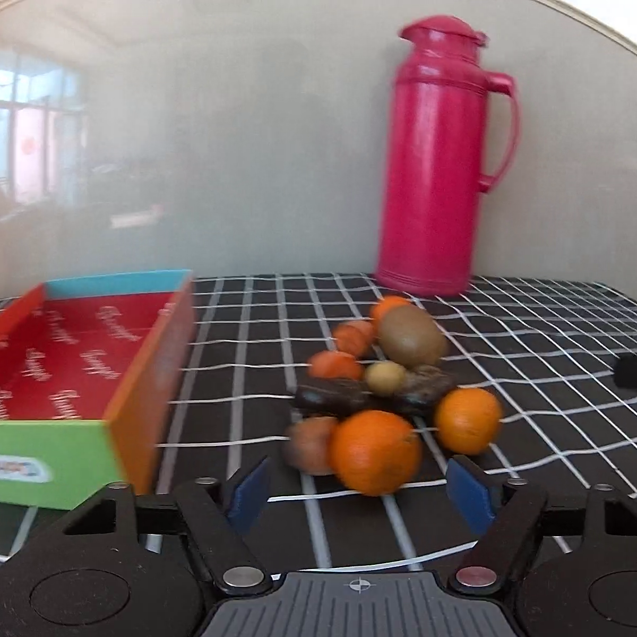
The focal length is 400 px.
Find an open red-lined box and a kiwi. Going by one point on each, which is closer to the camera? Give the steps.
Open red-lined box: at (50, 367), depth ≈ 26.2 cm
Kiwi: at (412, 336), depth ≈ 29.1 cm
Comparison: 26.2 < 29.1
Answer: open red-lined box
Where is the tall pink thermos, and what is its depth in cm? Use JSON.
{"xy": [440, 160], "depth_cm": 42.1}
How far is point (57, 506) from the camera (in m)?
0.144
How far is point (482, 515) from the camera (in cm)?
10.1
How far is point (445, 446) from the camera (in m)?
0.223
